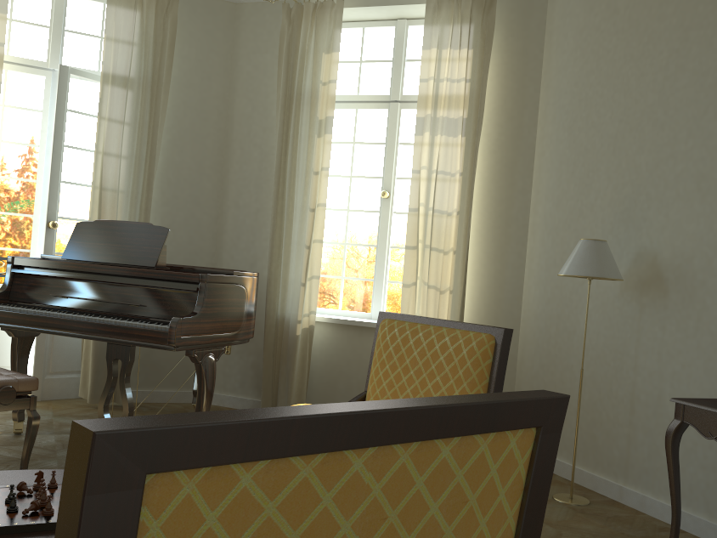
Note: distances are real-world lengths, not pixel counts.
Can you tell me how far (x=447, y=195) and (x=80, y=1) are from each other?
11.6 feet

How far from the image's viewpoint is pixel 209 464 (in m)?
0.67

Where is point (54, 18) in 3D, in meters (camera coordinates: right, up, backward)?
(-2.51, 2.07, -6.31)

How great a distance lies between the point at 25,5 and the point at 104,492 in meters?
6.61

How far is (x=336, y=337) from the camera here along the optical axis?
613cm

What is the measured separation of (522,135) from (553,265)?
1.05 metres

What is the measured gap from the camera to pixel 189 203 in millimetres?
6498

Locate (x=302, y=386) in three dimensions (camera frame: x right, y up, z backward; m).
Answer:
(-0.44, -0.94, -6.01)

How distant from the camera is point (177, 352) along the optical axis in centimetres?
649

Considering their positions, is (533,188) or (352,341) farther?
(352,341)

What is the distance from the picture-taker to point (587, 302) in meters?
4.44

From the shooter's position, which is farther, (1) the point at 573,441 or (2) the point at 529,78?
(2) the point at 529,78

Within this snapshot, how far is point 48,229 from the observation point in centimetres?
606

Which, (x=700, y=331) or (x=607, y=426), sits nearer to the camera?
(x=700, y=331)

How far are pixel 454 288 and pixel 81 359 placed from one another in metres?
3.01

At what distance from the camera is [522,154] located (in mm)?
5623

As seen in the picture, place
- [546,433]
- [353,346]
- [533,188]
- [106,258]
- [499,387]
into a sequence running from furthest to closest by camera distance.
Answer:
[353,346] → [533,188] → [106,258] → [499,387] → [546,433]

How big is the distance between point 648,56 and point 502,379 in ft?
9.68

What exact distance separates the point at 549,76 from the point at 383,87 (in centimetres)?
149

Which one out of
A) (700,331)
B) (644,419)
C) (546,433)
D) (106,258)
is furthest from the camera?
(106,258)

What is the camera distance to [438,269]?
222 inches

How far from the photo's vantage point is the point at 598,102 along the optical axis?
16.3 ft

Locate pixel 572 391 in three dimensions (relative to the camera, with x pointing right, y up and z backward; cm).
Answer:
(142, -82, -498)
